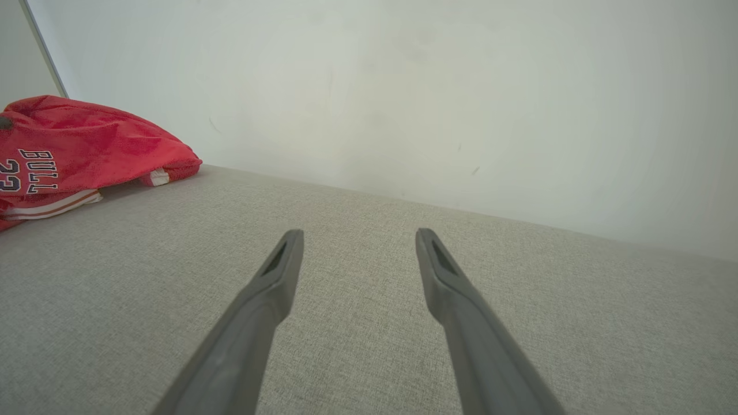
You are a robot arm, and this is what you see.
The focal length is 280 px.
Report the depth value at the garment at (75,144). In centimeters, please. approximately 30.5 centimeters
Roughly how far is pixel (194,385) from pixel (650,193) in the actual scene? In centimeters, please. approximately 51.7 centimeters
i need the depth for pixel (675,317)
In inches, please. approximately 7.5 inches
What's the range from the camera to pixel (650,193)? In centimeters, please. approximately 36.2 centimeters
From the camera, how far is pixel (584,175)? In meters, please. approximately 0.384 meters
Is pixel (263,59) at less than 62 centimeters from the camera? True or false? true
